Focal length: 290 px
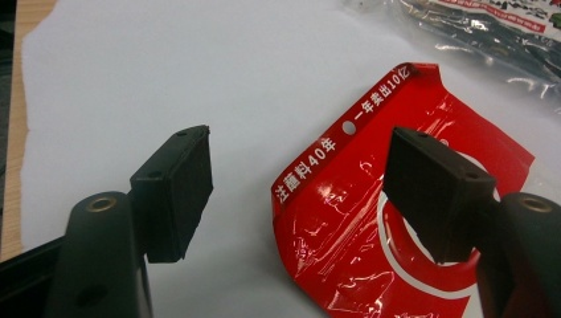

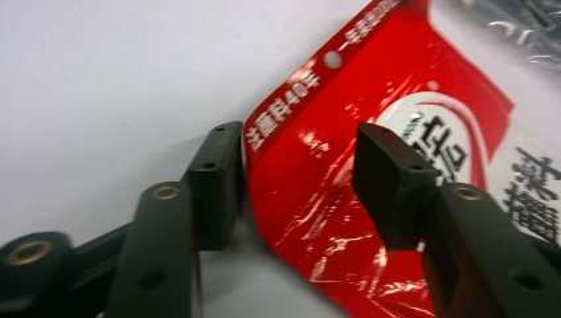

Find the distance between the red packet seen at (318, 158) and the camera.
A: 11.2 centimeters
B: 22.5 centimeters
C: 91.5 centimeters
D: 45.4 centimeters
A
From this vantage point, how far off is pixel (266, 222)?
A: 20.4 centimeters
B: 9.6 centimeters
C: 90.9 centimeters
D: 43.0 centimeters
B
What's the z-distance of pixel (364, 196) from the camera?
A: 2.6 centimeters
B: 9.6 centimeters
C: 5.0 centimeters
B
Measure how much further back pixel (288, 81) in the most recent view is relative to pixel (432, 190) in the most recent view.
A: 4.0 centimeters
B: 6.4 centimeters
A
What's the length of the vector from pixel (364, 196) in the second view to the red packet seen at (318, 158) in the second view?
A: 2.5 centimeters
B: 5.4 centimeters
A
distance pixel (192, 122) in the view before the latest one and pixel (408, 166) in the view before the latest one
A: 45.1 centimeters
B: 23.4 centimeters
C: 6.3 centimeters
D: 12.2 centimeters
D
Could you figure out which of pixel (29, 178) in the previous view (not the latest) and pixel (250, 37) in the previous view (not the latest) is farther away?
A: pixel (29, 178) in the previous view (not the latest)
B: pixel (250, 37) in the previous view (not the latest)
B
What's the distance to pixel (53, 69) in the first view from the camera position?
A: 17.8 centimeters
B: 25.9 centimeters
A
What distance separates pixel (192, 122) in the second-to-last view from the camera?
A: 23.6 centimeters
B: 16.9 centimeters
B
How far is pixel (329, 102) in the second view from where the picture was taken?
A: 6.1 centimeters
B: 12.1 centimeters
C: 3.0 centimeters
B
